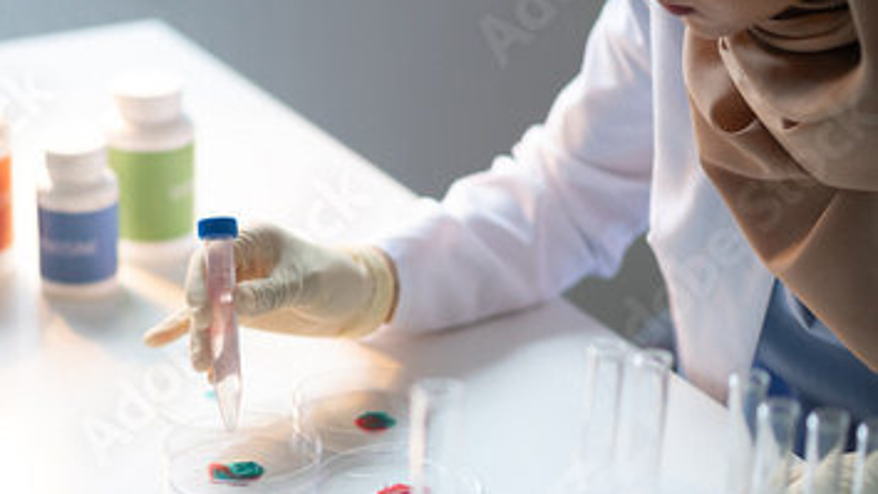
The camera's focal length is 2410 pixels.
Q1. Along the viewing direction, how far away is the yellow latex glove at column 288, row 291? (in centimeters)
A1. 137 centimeters

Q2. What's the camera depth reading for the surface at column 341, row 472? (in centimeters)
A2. 130 centimeters

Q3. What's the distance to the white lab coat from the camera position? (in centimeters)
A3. 156 centimeters

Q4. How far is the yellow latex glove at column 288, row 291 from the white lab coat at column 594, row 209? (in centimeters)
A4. 28 centimeters

